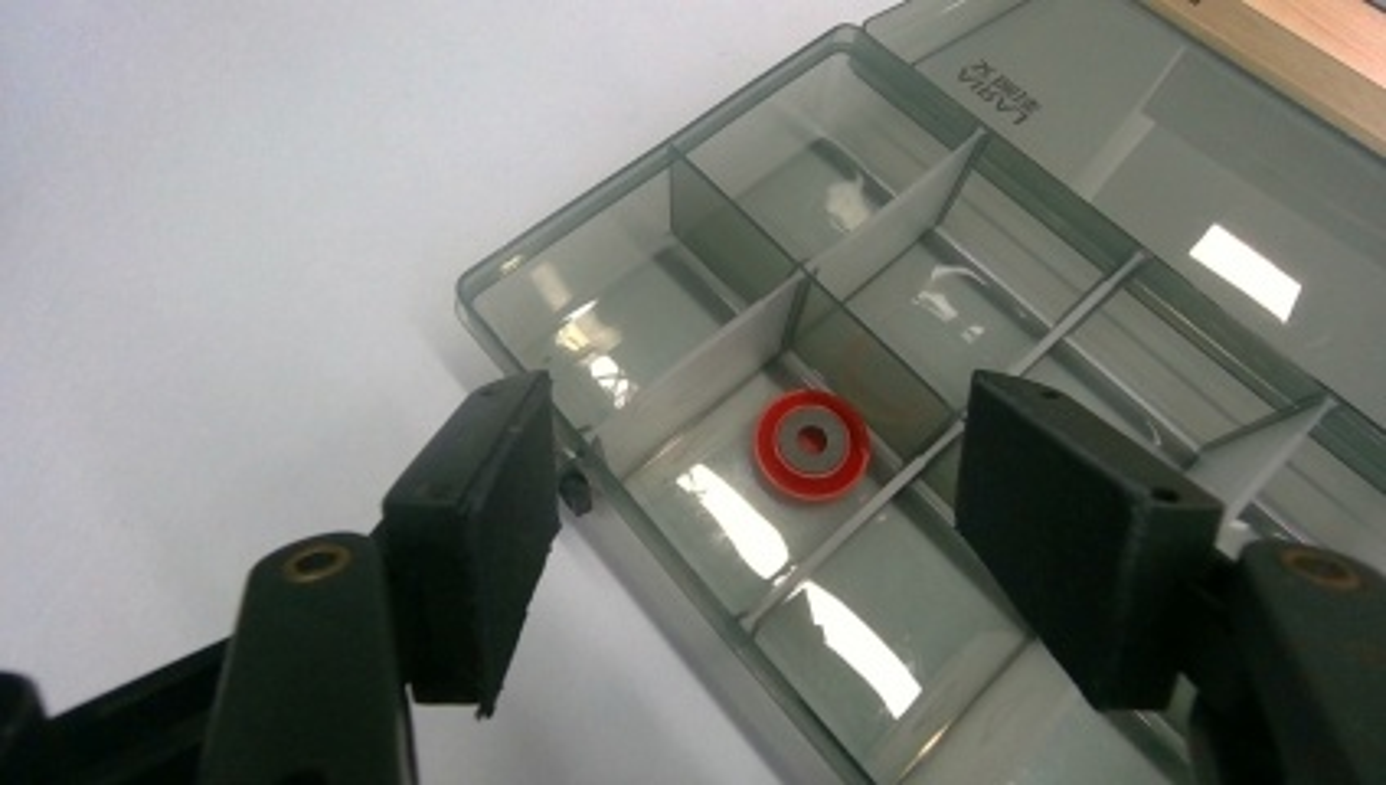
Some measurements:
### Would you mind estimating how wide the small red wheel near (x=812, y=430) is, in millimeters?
28 millimeters

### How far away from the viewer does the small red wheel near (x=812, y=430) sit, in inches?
7.2 inches

